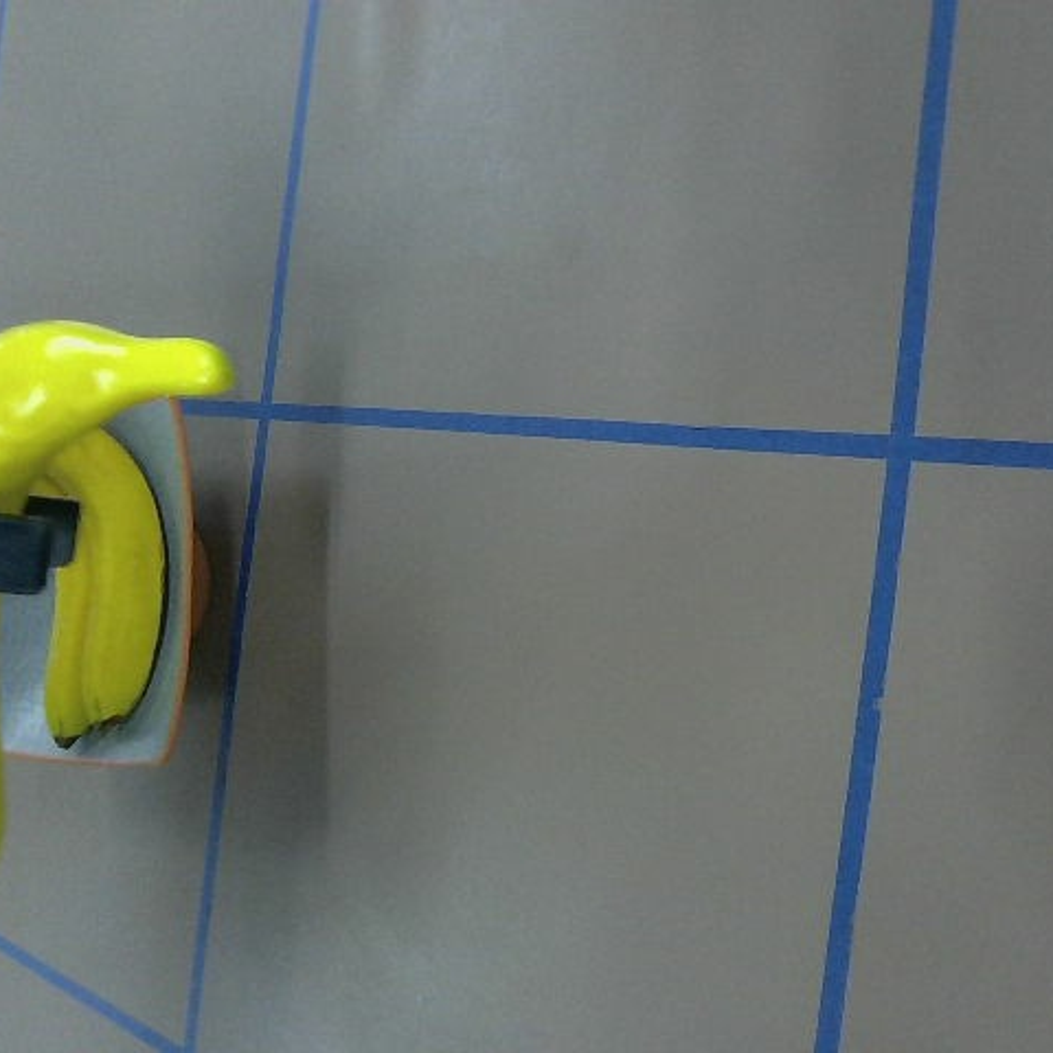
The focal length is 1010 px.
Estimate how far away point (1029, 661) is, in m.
0.377
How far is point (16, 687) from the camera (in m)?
0.647
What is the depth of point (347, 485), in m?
0.576
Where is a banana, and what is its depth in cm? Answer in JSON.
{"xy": [112, 582], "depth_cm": 58.5}
